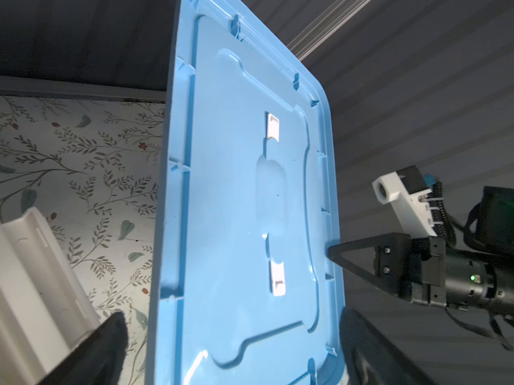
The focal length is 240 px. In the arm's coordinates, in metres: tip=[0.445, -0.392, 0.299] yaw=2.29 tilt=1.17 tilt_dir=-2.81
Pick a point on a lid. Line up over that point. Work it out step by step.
Lid: at (248, 282)
Where the gripper would land: (160, 332)
Error right in the picture ≈ 0.070 m
Error up in the picture ≈ 0.033 m
Picture right, in the arm's axes = (cos(yaw), sin(yaw)) = (cos(2.29), sin(2.29)) = (-0.659, 0.752)
Picture up, in the arm's axes = (-sin(yaw), cos(yaw)) = (-0.752, -0.659)
Move = error right × picture right + error up × picture up = 0.070 × (-0.659, 0.752) + 0.033 × (-0.752, -0.659) = (-0.071, 0.031) m
Goal = tip + move = (0.445, -0.392) + (-0.071, 0.031) = (0.374, -0.361) m
Length of the move = √((-0.071)² + 0.031²) = 0.077 m
Already lined up (within 0.02 m)? 0.077 ≥ 0.02, so no
